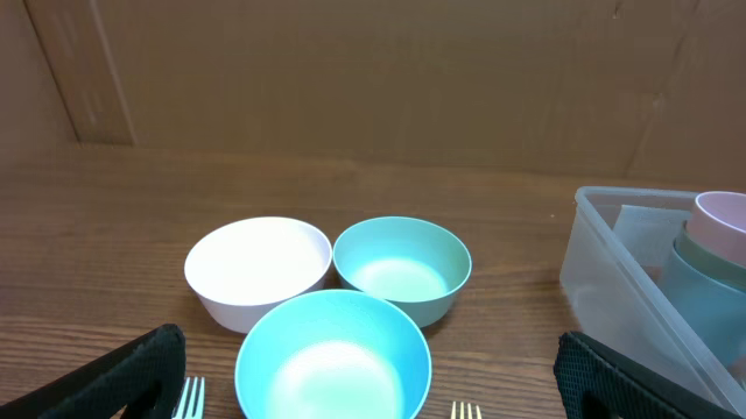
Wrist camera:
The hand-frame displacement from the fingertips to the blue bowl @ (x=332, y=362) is one inch to the left, six inches down and five inches forward.
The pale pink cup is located eleven inches from the end effector's fingertips.
